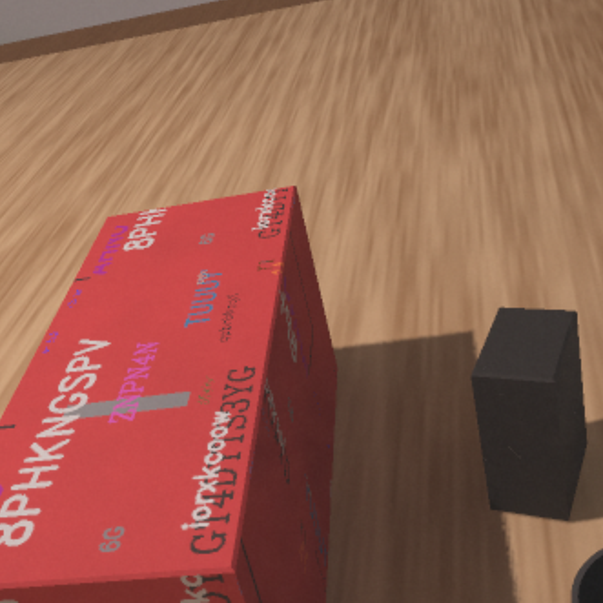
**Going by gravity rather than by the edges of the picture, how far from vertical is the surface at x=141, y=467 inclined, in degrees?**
90°

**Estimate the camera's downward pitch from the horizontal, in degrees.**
30°

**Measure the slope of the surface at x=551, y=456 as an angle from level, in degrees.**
90°

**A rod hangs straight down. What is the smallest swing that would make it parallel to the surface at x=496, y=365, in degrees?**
89°

